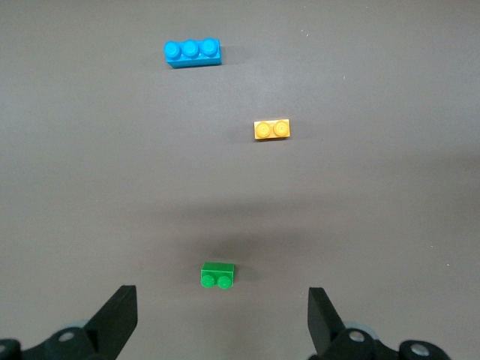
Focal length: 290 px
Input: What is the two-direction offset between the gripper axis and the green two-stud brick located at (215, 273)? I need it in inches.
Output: It's 1.7 in to the left and 5.9 in down.
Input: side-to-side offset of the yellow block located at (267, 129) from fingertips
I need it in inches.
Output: 2.1 in to the right, approximately.
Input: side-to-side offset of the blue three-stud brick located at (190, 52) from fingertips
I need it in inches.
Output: 3.1 in to the left, approximately.
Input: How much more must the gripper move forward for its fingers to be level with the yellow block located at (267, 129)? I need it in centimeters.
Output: 36.3 cm more.
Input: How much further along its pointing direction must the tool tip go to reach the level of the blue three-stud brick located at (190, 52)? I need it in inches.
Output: About 13.8 in.
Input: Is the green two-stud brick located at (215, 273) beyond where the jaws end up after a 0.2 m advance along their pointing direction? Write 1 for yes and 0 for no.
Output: 1
